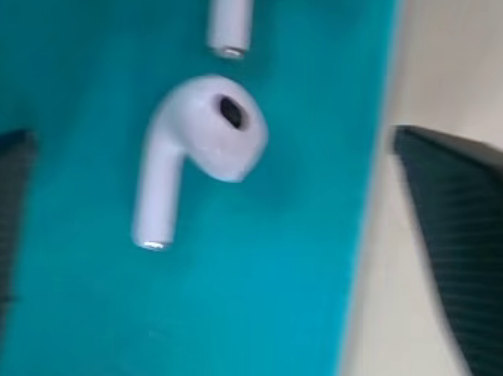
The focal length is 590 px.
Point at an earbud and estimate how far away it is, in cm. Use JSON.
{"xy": [207, 121], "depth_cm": 10.7}
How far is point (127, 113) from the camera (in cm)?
12.1
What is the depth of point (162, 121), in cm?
11.7
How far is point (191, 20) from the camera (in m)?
0.123
